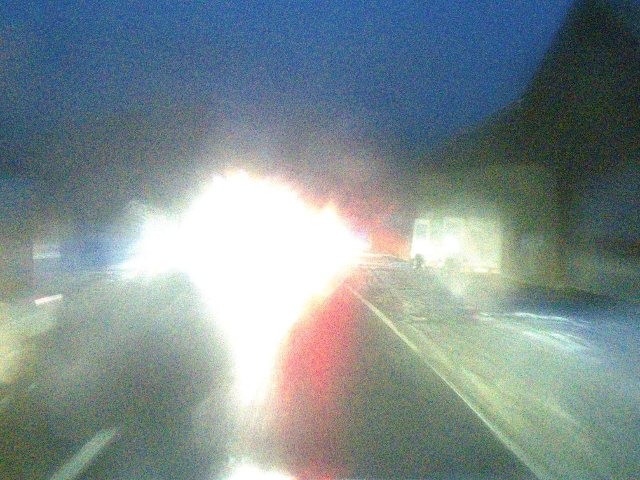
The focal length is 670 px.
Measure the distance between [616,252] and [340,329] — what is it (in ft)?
42.4

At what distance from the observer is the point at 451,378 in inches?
286

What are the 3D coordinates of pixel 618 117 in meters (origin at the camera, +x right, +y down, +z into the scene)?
(8.72, -3.42, 19.15)

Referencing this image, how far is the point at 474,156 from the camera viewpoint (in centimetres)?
3037

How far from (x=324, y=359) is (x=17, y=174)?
4.03 m

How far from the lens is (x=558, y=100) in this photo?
22737 mm

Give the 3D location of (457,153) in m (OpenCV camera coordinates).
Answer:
(6.82, -4.09, 32.73)

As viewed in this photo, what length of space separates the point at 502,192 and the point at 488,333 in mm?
18829

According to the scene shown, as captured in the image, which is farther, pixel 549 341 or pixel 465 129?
pixel 465 129

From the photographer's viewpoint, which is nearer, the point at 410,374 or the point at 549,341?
the point at 410,374

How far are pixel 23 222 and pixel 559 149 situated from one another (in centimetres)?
2009

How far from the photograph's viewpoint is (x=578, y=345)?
8351mm

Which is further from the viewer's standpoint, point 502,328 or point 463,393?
point 502,328

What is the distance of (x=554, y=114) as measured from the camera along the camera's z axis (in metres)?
22.9

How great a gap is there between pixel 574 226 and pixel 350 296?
10110 millimetres

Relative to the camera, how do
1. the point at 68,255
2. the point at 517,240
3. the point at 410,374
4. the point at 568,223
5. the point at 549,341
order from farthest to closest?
the point at 517,240, the point at 568,223, the point at 549,341, the point at 410,374, the point at 68,255

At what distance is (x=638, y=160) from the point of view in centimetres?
1906

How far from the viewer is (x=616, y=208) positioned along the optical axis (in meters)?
20.2

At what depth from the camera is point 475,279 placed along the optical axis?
84.4 feet

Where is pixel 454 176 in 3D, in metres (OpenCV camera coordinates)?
(6.84, -3.08, 33.56)

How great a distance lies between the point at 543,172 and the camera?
23959 millimetres

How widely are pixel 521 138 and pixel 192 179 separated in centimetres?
3193

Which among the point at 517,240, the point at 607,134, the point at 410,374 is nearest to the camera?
the point at 410,374
